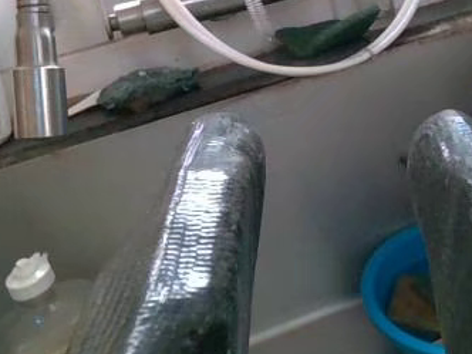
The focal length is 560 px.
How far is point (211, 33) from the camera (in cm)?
43.1
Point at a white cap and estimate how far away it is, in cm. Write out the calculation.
Position in the image: (30, 277)
Edge pixels: (6, 287), (52, 268)
Apparent size = sqrt((52 - 6)^2 + (287 - 268)^2) = 50 px
Real size: about 3.1 cm
Depth = focal length * real size / apparent size = 560 * 3.1 / 50 = 34.7 cm
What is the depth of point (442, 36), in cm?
45.9
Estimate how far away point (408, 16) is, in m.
0.457
